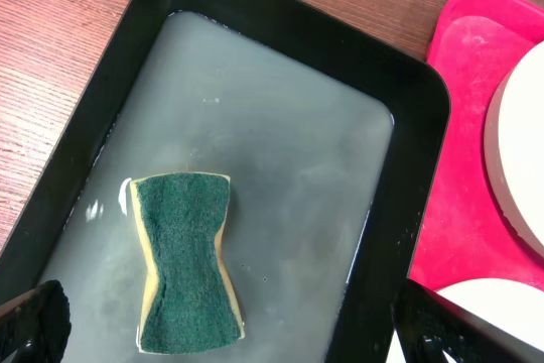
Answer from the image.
Q1. Toward which side of the frame must the red tray located at column 462, row 61 be moved to get to the green-topped sponge located at column 185, row 263? Say left or right.
A1. Left

Q2. Looking at this image, would you say the dark grey tray located at column 412, row 182 sits to the right of the gripper? Write 1 for yes and 0 for no.
A2. 1

Q3. If the robot picked up the green-topped sponge located at column 185, row 263 and set it down at the red tray located at column 462, row 61, would the object move farther from the camera or closer to the camera?
A3. Farther

Q4. If someone slid the dark grey tray located at column 412, row 182 over to the green-topped sponge located at column 185, row 263, would it travel up or down in the frame?
A4. Down

